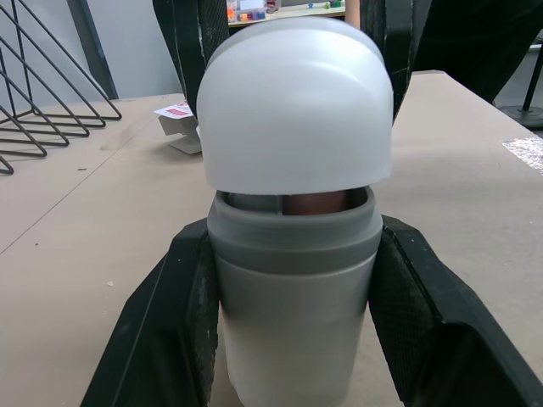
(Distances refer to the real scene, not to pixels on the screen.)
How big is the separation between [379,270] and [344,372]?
33mm

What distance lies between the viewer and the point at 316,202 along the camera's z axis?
6.8 centimetres

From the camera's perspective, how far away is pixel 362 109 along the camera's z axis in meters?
0.062

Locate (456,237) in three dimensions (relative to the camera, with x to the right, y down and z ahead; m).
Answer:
(0.101, 0.019, 0.181)

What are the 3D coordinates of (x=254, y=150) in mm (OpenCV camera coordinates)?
(-3, -10, 63)

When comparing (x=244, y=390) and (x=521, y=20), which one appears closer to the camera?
(x=244, y=390)

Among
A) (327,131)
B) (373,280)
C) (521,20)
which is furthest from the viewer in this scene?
(521,20)

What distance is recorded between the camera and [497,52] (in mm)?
814

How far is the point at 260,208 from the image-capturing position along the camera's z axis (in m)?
0.070

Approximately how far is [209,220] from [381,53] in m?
0.053

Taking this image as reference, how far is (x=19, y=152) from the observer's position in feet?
1.248

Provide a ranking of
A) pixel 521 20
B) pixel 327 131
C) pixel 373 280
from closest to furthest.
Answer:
pixel 327 131
pixel 373 280
pixel 521 20

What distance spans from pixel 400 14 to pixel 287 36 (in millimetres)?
24

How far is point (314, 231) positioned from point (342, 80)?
29mm

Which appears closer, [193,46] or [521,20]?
[193,46]

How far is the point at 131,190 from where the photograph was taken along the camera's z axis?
26.6 cm

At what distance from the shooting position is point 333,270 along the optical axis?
69 mm

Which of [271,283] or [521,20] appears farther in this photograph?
[521,20]

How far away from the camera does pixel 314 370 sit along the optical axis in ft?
0.274

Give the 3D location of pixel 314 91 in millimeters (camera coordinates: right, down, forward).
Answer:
(8, -20, 60)

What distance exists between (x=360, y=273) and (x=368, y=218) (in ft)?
0.042

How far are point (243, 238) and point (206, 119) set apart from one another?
0.084ft

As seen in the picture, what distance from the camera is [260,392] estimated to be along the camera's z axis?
89mm
